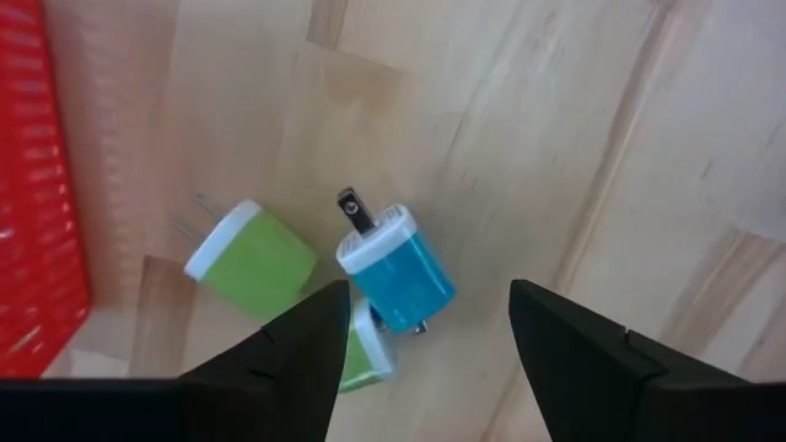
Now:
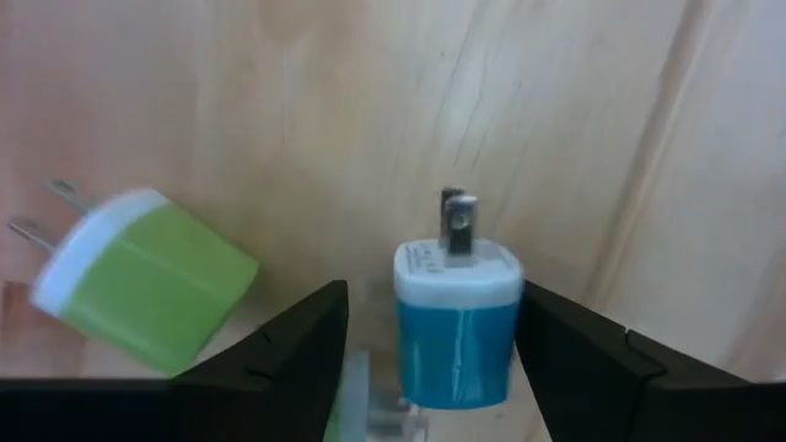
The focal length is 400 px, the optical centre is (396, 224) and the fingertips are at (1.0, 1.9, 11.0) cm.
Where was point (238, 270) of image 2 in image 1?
[305, 259]
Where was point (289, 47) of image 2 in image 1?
[345, 107]
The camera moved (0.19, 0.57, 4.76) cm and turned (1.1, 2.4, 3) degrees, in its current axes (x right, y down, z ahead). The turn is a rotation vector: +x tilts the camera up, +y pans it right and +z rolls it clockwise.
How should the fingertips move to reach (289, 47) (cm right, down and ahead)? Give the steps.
In image 1: (345, 107)
Lens distortion: small
With the camera's turn undone = (345, 107) rotated by (-1.1, -2.4, -3) degrees = (322, 118)
Shift in y = 118 − 47 = 71 px
Pixels from centre = 118 − 224 = -106 px
Depth = (focal length × move down − pixels from centre × move ahead) / shift = (400 × 0.57 − (-106) × 4.76) / 71 = (228 − (-504.56)) / 71 = 732.56 / 71 = 10.3 cm
Right of the camera = (x − centre x) × depth / focal length = (289 − 396) × 10.3 / 400 = -2.8 cm
Down from the camera = (y − centre y) × depth / focal length = (47 − 224) × 10.3 / 400 = -4.6 cm
From the fingertips = (right, down, depth) − fingertips = (-2.8, -4.6, 10.3) − (1.0, 1.9, 11.0) = (-3.8, -6.5, -0.7) cm
Between the fingers? no
